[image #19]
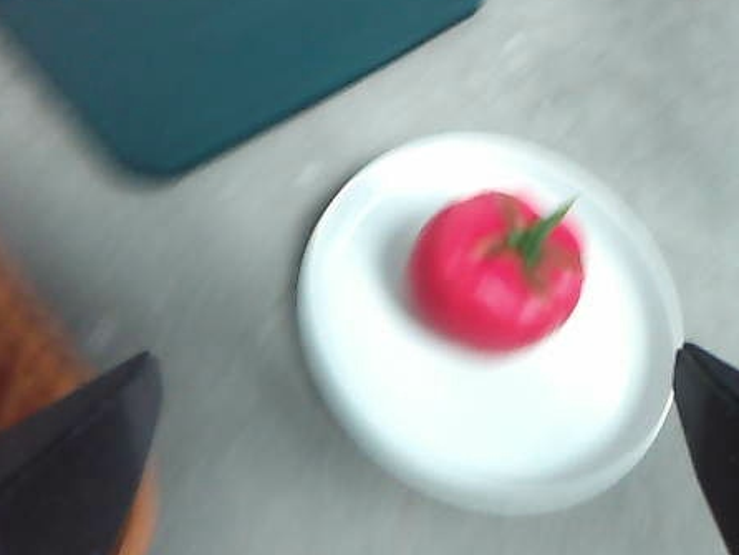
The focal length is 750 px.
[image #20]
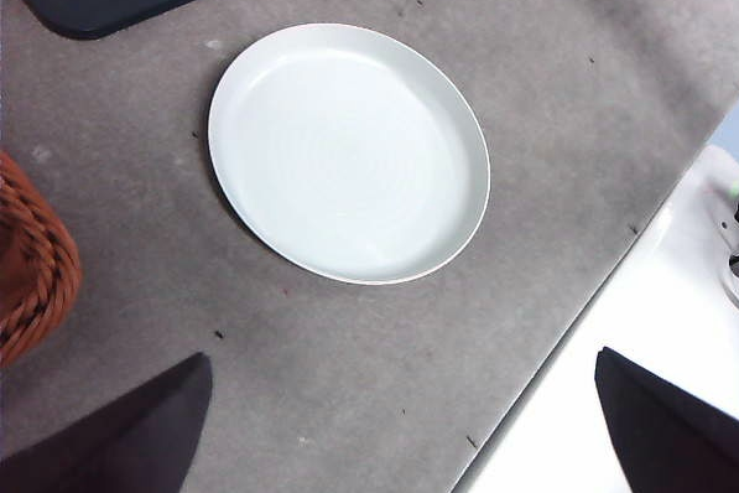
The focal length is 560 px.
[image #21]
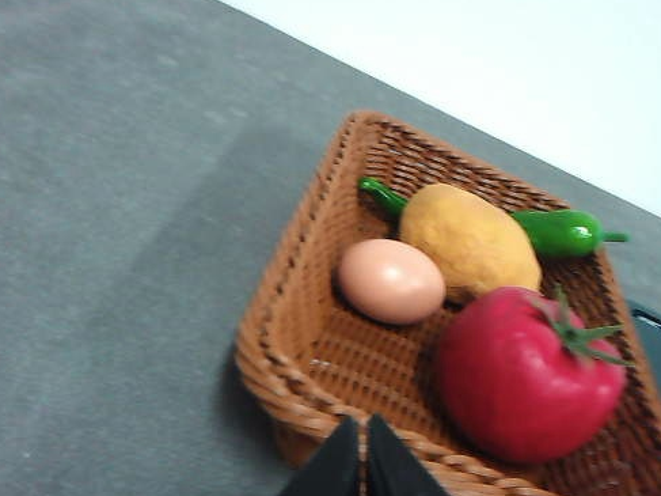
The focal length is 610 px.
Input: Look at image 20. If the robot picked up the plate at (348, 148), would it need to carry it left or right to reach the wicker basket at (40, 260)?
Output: left
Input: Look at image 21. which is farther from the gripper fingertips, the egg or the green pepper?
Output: the green pepper
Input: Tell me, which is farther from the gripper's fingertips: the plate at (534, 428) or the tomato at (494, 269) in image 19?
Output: the plate
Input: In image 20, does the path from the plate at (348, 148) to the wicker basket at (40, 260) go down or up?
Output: down
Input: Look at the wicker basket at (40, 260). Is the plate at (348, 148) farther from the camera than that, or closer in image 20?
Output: farther
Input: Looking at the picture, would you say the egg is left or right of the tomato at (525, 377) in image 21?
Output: left
